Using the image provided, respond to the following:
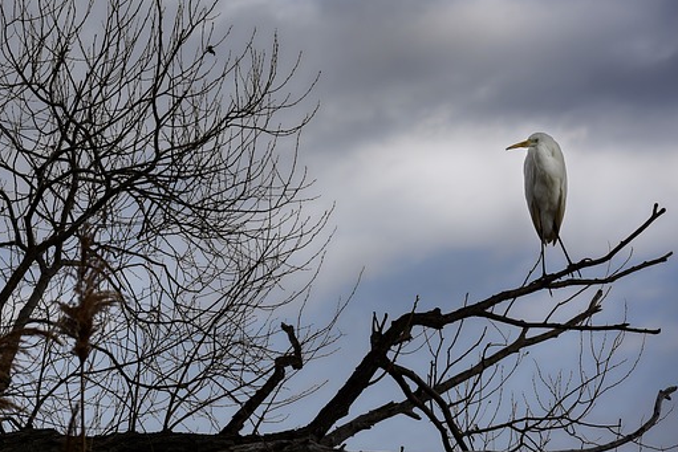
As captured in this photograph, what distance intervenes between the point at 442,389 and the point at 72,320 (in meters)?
6.59

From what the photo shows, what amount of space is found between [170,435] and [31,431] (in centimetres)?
87

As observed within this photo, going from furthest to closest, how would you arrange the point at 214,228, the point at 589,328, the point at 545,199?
the point at 545,199, the point at 214,228, the point at 589,328

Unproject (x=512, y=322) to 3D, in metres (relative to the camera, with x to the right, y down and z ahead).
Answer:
(0.90, 0.50, 11.05)

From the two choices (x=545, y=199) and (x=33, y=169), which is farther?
(x=545, y=199)

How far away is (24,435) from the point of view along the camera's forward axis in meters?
11.4

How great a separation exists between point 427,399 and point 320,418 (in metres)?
0.82

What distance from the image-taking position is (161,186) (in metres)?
12.9

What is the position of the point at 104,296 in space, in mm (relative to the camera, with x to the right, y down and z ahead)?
(-612, 183, 5538)

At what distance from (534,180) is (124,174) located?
211 inches

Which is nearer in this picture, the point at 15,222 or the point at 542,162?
the point at 15,222

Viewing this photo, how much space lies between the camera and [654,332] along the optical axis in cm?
1072

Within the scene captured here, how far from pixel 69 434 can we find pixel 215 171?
7.92 meters

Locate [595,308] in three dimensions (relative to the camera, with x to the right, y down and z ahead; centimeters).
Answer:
(144, 46, 1199)

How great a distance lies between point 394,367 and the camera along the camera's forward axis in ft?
36.8

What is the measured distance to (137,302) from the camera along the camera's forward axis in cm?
1303

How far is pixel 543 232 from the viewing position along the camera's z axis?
17.2m

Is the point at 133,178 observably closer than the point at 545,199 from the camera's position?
Yes

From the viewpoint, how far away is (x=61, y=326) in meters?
5.77

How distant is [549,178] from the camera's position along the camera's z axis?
56.1 feet

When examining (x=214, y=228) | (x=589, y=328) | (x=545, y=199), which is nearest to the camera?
(x=589, y=328)

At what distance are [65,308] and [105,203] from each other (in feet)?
23.9

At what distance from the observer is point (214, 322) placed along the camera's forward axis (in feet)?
41.0
